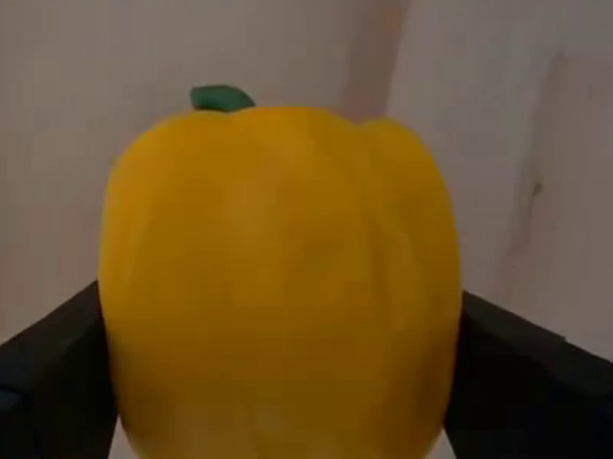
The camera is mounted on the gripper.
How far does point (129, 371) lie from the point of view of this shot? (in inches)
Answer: 3.1 in
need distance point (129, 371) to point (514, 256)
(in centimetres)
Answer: 12.7 cm
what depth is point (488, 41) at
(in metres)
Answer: 0.155 m
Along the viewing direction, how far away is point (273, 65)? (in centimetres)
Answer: 14.5 cm
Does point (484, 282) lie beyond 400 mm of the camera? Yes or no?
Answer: no
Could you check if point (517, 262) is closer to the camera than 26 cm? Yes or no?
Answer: yes
